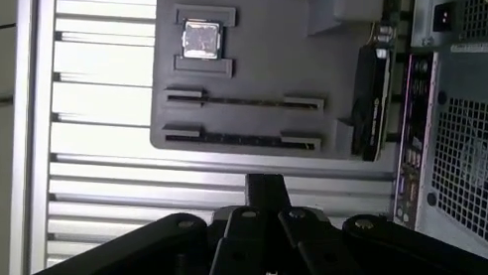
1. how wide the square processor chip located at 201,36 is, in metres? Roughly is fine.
0.03 metres
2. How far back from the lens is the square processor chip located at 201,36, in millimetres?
355 millimetres
